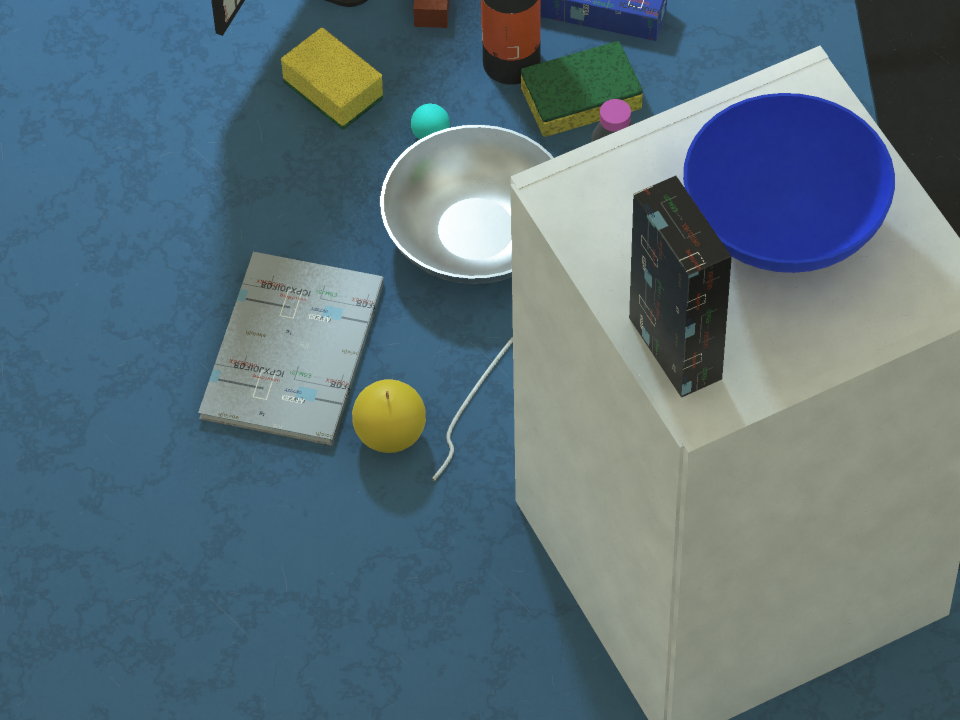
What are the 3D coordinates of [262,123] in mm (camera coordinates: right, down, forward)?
(-223, -242, 3480)

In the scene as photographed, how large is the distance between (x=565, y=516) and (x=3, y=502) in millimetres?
554

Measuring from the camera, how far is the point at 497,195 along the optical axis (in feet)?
11.215

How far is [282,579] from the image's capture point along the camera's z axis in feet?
10.446

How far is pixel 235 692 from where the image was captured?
10.233 ft

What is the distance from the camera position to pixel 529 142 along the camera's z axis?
3397mm

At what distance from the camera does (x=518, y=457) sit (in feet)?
10.331

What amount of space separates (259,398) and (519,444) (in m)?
0.296

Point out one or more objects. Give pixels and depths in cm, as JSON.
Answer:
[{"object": "ball", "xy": [429, 120], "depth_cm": 343.1}, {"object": "bowl", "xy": [458, 201], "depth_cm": 341.6}]

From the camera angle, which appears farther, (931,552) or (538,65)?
(538,65)

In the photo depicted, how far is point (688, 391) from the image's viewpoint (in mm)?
2684

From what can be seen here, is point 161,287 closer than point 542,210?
No

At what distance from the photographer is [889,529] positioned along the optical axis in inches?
115.94

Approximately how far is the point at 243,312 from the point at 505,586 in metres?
0.398

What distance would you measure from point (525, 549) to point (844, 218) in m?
0.576

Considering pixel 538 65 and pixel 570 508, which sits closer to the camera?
pixel 570 508

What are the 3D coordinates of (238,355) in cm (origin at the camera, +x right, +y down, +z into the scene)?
(-23.5, -0.4, 330.9)

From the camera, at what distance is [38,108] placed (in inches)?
137.62
